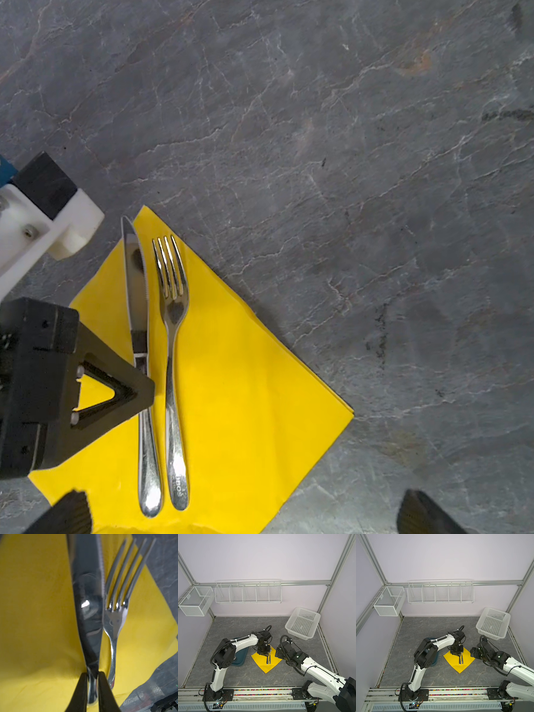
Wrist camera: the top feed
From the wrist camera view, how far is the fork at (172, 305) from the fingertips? 17 cm.
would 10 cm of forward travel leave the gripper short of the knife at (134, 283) Yes.
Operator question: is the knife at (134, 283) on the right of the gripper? No.
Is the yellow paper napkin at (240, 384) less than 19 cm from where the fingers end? Yes.
